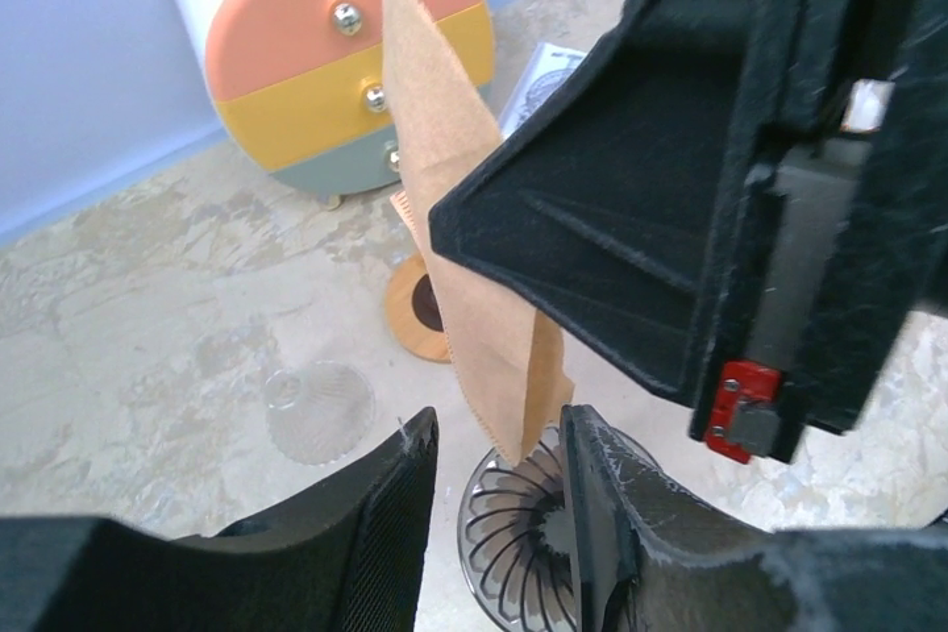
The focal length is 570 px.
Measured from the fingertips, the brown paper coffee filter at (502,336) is 21 mm away.
